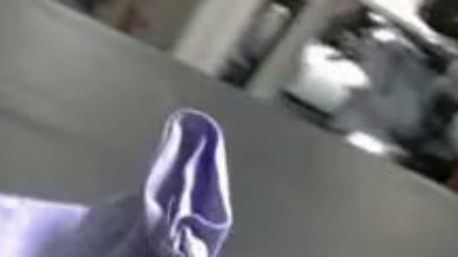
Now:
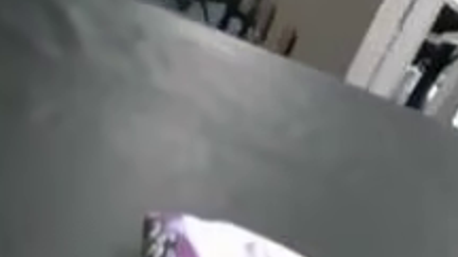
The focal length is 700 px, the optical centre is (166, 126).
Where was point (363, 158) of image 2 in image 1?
[125, 123]
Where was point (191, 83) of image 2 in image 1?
out of view
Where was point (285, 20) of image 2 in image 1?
out of view
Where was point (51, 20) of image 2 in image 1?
out of view
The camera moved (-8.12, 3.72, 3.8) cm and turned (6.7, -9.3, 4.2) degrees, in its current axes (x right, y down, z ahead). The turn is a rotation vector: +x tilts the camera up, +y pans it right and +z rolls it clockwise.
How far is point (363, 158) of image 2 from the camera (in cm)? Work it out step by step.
In image 1: (125, 123)
Lens distortion: small
Without the rotation = (125, 123) rotated by (-6.7, 9.3, -4.2) degrees = (242, 204)
Disparity in x = 242 - 363 = -121 px
Pixels from centre = 242 - 166 = 76 px
Depth = (focal length × move right - pixels from centre × move ahead) / disparity = (700 × (-8.12) - 76 × 3.8) / (-121) = (-5684 - 288.8) / (-121) = -5972.8 / (-121) = 49.4 cm
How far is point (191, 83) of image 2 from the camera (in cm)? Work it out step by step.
In image 1: out of view, so can't triangulate
Depth ≈ 48.1 cm
